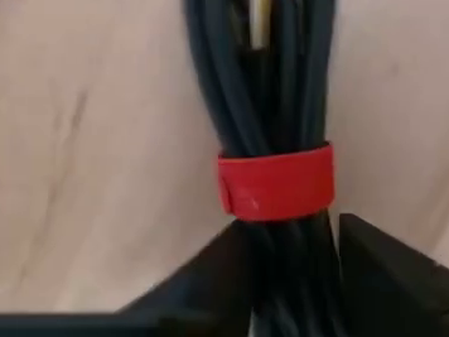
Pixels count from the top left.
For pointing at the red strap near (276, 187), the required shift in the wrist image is up.
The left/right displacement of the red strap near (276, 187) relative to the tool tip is 0.3 inches left.
